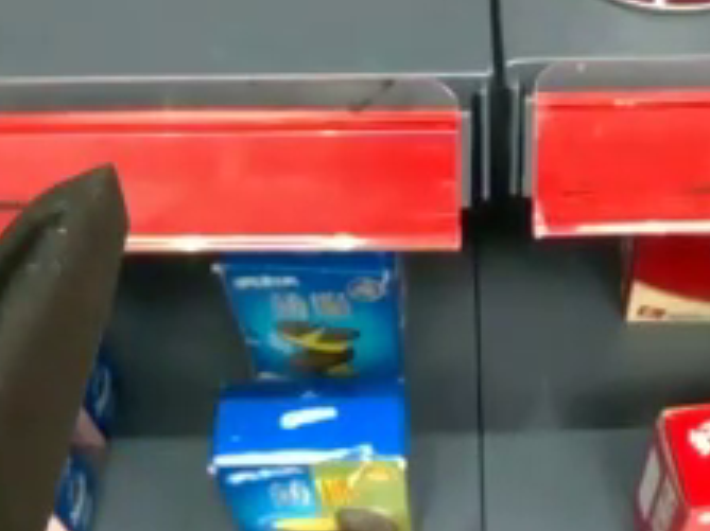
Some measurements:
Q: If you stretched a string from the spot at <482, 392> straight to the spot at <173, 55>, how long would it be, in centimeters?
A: about 38.6 centimeters
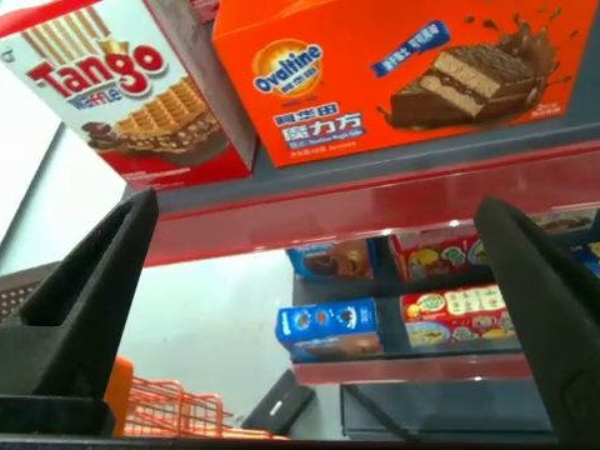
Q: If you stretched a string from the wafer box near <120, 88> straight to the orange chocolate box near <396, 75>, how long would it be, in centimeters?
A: about 14.5 centimeters
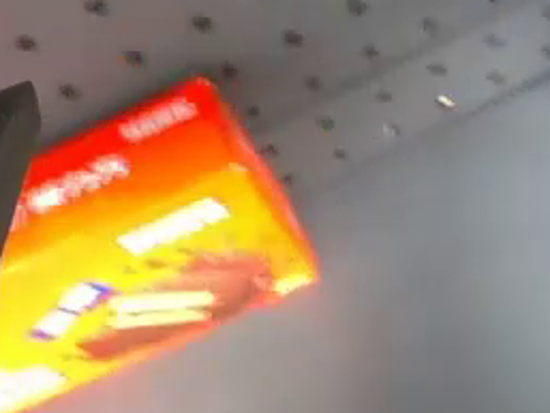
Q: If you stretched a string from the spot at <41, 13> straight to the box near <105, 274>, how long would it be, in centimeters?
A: about 8.9 centimeters
